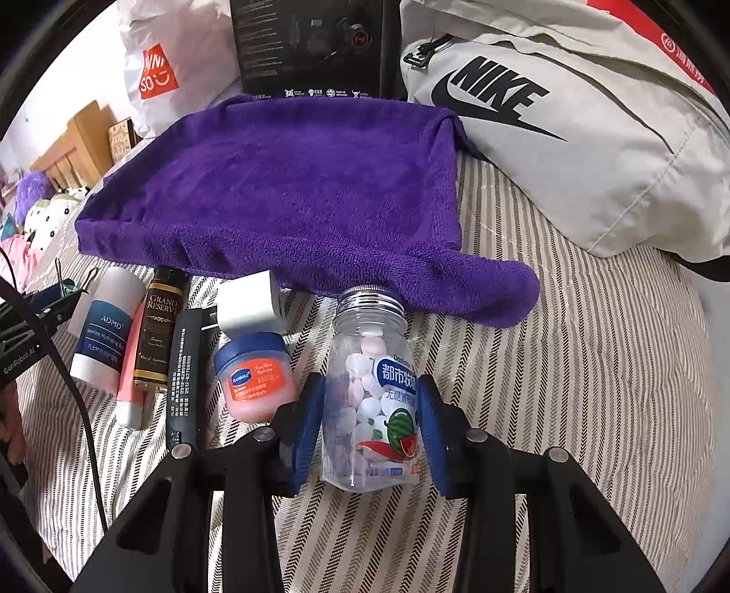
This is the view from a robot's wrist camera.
camera distance difference the point at column 497, row 423 vs the point at column 284, row 458 ... 5 cm
the point at column 434, row 140 depth value ... 20 cm
the point at column 284, row 458 ↔ the point at column 243, row 247 distance ... 10 cm
3D distance between the point at column 377, row 330 and the point at column 415, row 171 ... 15 cm
camera proximity the point at column 382, row 306 vs the point at column 415, row 171 ... the point at column 382, row 306
